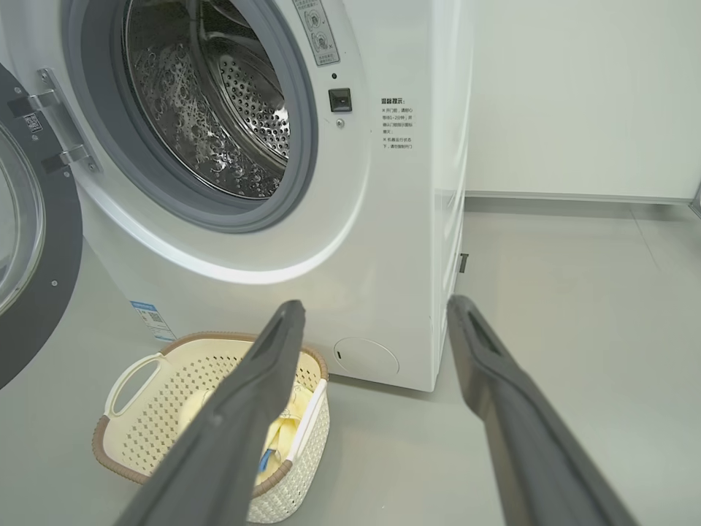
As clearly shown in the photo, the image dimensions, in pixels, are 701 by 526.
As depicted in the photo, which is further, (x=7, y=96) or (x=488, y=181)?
(x=488, y=181)

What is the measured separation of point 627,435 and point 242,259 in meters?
0.616

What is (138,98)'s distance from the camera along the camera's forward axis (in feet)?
1.716

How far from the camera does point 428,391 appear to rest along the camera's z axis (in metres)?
0.565

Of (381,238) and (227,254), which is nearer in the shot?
(381,238)

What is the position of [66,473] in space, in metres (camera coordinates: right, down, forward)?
(-0.447, 0.331, 0.581)

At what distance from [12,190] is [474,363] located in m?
0.577

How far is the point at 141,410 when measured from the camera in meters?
0.536

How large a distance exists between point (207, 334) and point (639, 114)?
3.315 ft

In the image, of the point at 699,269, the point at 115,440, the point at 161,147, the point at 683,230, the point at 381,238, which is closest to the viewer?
the point at 381,238

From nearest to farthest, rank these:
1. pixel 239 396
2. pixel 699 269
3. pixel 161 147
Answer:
1. pixel 239 396
2. pixel 161 147
3. pixel 699 269

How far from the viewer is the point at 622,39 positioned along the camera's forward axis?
70.2cm

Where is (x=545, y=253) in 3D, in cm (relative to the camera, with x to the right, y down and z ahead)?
(47.2, -2.2, 85.0)

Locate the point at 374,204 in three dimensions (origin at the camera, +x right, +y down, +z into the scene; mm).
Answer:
(26, -62, 389)

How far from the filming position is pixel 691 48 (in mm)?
671

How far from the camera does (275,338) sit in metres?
0.092

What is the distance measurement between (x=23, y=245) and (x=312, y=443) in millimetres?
437

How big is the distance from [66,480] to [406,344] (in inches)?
22.40

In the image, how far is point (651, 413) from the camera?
1.666 feet

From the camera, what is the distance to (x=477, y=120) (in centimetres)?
88.1

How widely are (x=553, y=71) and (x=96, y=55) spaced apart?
850mm

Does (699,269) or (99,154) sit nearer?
(99,154)

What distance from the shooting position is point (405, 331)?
1.627ft
